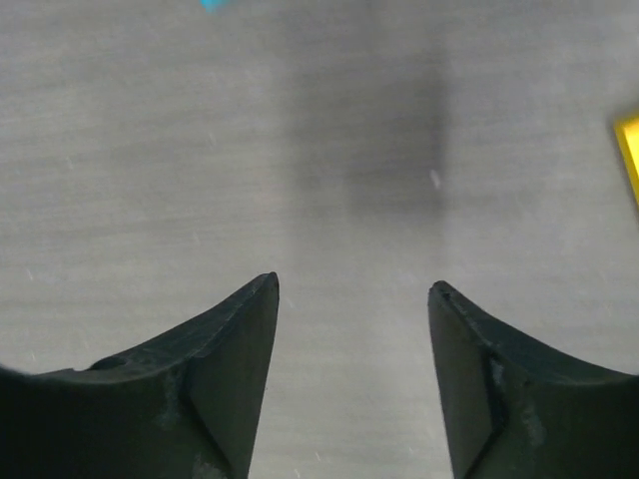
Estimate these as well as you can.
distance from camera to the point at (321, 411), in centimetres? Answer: Its depth is about 23.9 centimetres.
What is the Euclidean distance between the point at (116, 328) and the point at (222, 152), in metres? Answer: approx 0.127 metres
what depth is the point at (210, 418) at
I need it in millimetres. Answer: 78 millimetres.
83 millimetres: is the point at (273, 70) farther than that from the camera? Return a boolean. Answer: True
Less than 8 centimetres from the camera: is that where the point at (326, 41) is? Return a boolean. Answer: False
